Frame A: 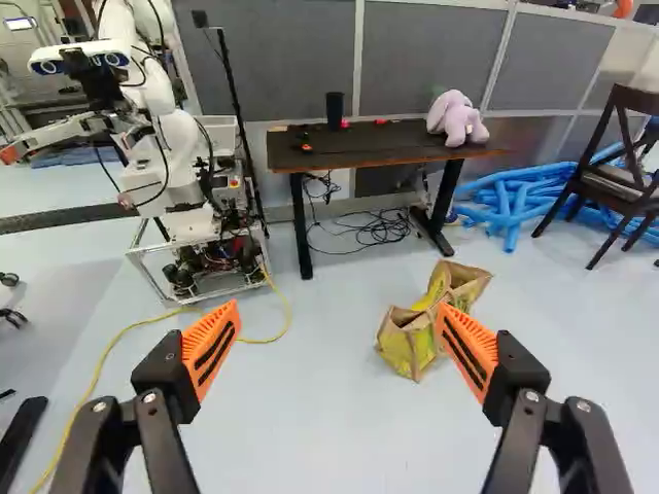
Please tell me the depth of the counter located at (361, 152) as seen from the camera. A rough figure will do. Roughly 1.0 m
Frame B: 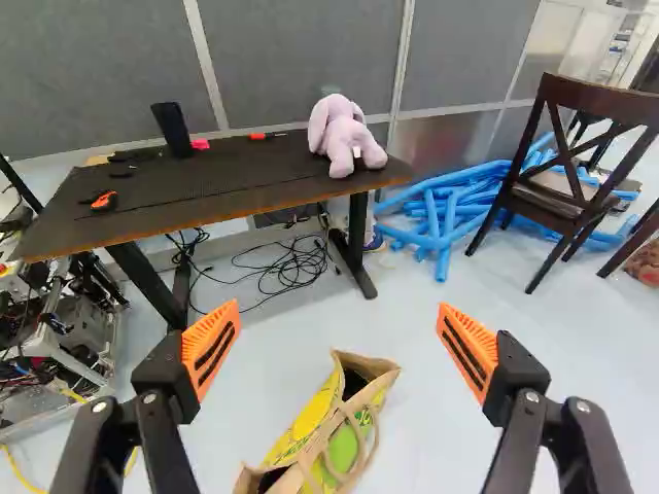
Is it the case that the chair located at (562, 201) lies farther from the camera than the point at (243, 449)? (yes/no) Yes
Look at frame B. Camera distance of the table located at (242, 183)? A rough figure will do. Roughly 0.7 m
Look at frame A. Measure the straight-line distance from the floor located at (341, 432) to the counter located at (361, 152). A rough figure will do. Roughly 1.1 m
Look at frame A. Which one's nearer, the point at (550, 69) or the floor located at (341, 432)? The floor located at (341, 432)
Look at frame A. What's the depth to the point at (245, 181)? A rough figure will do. Roughly 1.2 m
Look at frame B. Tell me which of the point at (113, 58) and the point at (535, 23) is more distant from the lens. The point at (535, 23)
